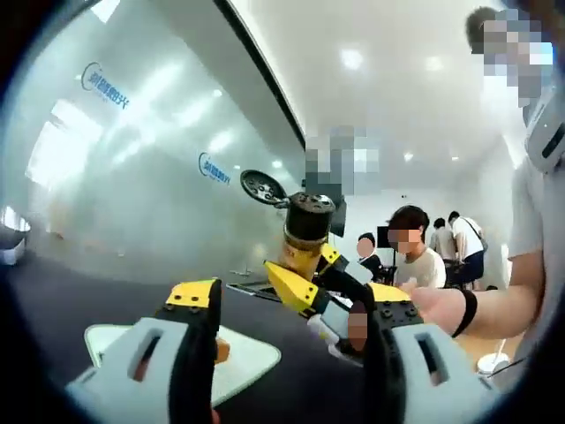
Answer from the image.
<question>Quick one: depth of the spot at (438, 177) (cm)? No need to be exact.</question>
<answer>~234 cm</answer>
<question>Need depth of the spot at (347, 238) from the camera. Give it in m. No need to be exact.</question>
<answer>~3.02 m</answer>
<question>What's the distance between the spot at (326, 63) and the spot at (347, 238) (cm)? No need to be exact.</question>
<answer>~263 cm</answer>
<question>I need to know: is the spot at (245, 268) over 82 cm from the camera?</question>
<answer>yes</answer>
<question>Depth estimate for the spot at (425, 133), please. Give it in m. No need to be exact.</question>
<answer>~1.63 m</answer>
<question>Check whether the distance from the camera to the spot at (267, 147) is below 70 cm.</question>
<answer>no</answer>
